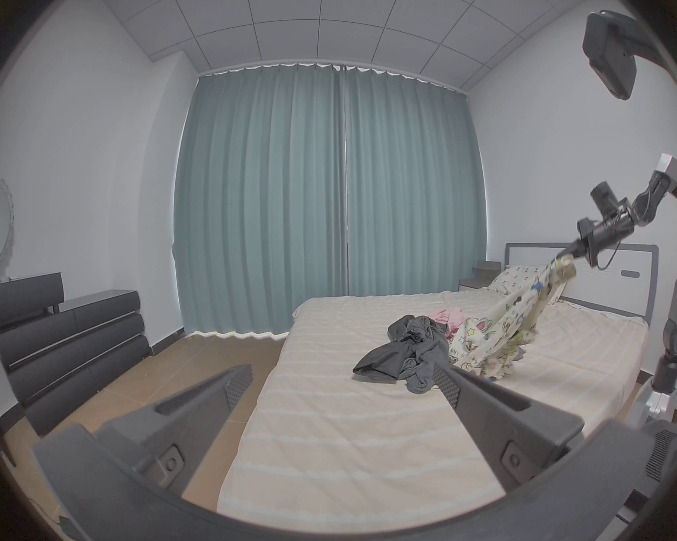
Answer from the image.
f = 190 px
[request] what's the real distance pixel 325,106 to pixel 439,165
[1] 0.31 m [2] 0.65 m [3] 1.33 m
[reply] 3
[request] between pixel 203,218 and pixel 473,331 which is further from camera
[1] pixel 203,218 [2] pixel 473,331
[reply] 1
[request] Along the viewing direction, how far away is pixel 325,106?
[1] 0.33 m [2] 1.56 m [3] 3.41 m [4] 0.71 m
[reply] 2
